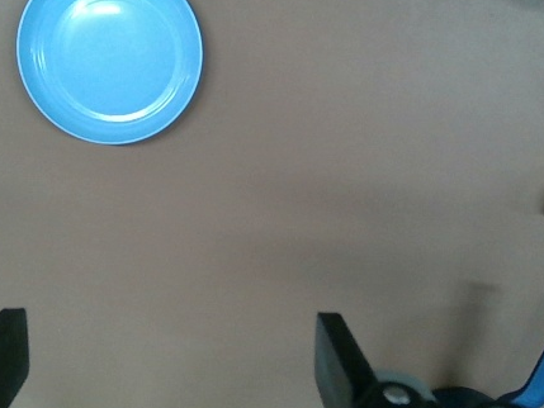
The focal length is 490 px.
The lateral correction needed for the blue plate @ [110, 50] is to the left.
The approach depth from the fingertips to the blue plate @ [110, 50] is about 39.5 cm.
